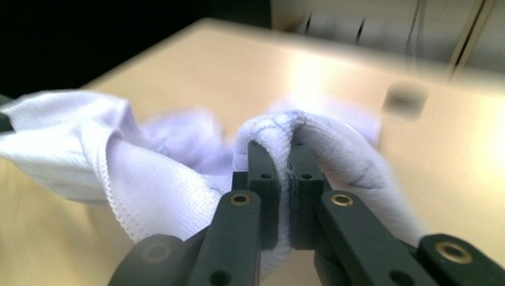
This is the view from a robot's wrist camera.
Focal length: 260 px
what is the distance from camera to the point at (276, 122) minus the distance to the point at (243, 194)
Give it in millimetres. Just the number. 46
Which has the larger distance to the camera, the towel at (332, 143) or the point at (25, 267)? point at (25, 267)
please estimate depth for the point at (170, 197)
Give it in millimetres. Just the number. 141
Pick the nearer of the point at (49, 207) and the point at (305, 263). point at (305, 263)
From the point at (170, 197), how far is the towel at (332, 143) (millimetres)? Just the number. 91
camera to the point at (105, 210) distance pls
Give it in millimetres. Just the number. 325
